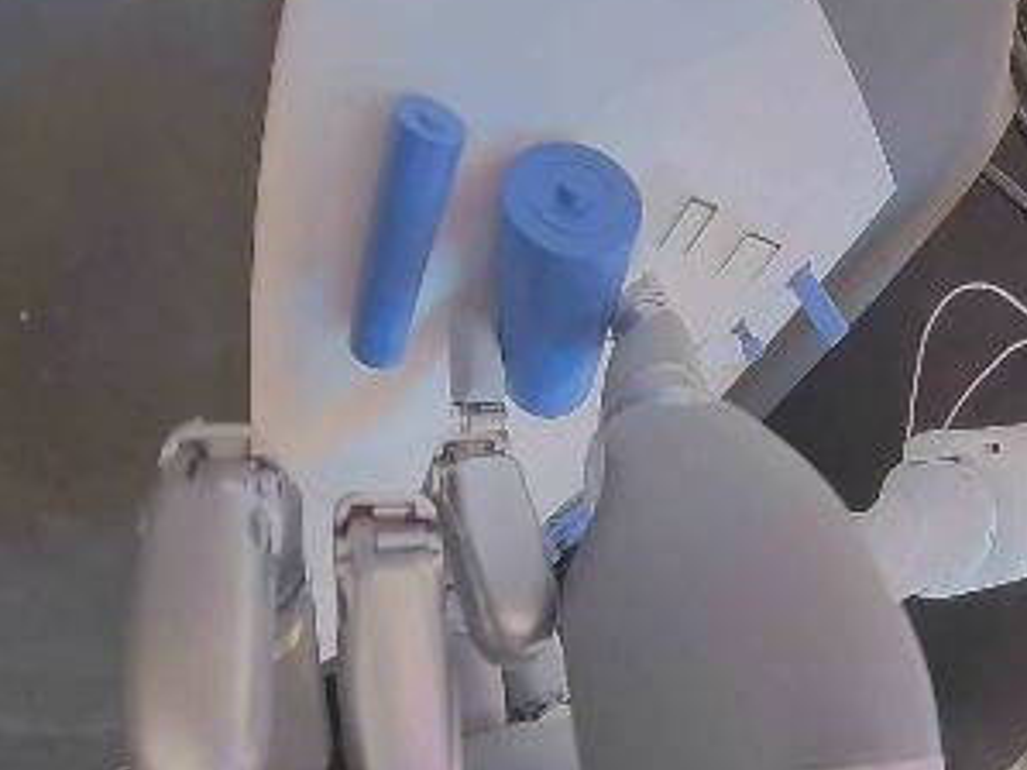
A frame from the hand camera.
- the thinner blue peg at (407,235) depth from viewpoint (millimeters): 81
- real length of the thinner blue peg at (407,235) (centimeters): 4.9
